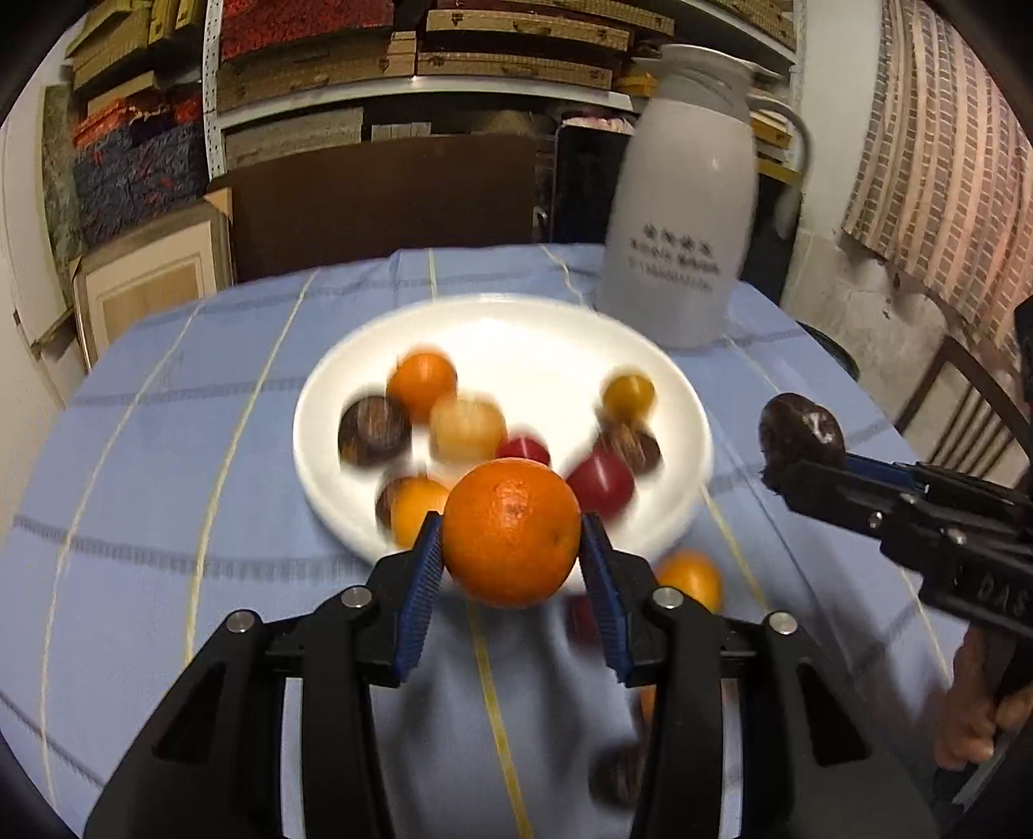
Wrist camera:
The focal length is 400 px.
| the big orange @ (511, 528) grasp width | 39 millimetres |
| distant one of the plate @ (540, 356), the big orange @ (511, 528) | The plate |
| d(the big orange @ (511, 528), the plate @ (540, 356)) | 231 millimetres |
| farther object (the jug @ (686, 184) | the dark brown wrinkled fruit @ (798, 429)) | The jug |
